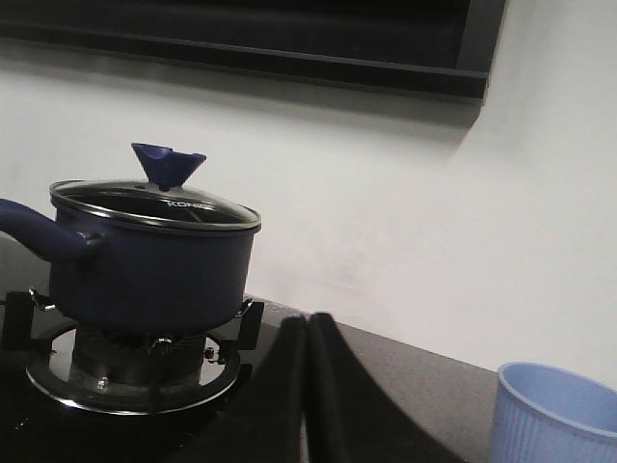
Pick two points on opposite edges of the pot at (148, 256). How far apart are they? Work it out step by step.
True span ≈ 13.6 cm
Opposite edges: (112, 182), (176, 333)
Apparent span = √((176 - 112)² + (333 - 182)²) = 164 px
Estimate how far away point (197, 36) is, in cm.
58.9
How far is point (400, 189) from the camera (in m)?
0.59
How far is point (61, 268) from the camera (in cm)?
35.0
